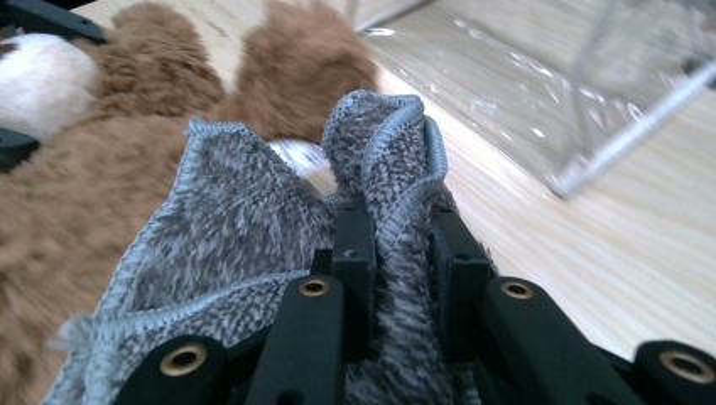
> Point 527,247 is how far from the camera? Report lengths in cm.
Around 20.8 centimeters
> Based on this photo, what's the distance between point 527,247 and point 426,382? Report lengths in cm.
Around 15.9 centimeters
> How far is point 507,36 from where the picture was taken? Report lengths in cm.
Around 33.4 centimeters
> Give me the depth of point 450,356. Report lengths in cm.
Around 7.6 centimeters
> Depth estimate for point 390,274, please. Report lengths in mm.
Around 82 millimeters
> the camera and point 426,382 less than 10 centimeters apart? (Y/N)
Y
